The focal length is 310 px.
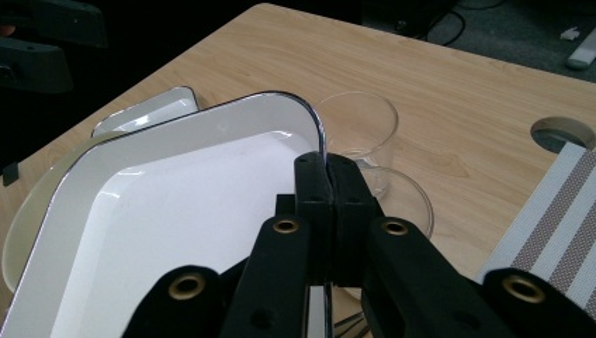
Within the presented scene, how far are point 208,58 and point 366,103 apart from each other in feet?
1.181

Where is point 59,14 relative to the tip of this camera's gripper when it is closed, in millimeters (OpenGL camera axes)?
(-157, 102, -77)

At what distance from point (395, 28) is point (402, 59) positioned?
4.158ft

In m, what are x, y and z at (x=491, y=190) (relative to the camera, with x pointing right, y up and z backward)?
(0.171, -0.019, -0.268)

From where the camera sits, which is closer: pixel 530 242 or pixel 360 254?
pixel 360 254

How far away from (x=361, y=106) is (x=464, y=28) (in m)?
1.517

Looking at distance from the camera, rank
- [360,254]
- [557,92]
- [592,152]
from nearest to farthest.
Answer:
[360,254]
[592,152]
[557,92]

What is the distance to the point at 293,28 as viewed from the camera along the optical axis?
1.704 ft

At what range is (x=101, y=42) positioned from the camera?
203mm

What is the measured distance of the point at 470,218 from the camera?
0.257 metres

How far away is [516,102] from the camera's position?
320 mm

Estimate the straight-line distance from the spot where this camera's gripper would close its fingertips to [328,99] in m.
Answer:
0.165

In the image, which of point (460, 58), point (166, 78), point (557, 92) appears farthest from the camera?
point (166, 78)

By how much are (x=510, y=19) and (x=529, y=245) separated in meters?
1.622

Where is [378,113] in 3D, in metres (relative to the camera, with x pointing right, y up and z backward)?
(0.069, 0.047, -0.259)

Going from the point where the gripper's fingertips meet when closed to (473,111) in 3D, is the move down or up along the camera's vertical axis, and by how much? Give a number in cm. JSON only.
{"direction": "up", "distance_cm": 6.7}

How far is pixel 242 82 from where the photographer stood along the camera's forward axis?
456mm

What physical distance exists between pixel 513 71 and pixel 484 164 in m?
0.145

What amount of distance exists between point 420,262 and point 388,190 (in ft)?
0.529

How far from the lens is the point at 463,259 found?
0.238 m

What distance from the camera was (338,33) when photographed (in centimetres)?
48.0

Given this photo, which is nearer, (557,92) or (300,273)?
(300,273)

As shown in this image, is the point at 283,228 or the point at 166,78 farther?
the point at 166,78

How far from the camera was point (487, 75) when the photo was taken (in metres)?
0.353

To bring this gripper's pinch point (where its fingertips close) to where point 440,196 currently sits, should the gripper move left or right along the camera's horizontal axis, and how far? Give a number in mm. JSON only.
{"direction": "right", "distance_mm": 121}

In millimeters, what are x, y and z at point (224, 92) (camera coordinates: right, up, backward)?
(-108, 113, -451)

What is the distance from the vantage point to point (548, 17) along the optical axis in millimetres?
1358
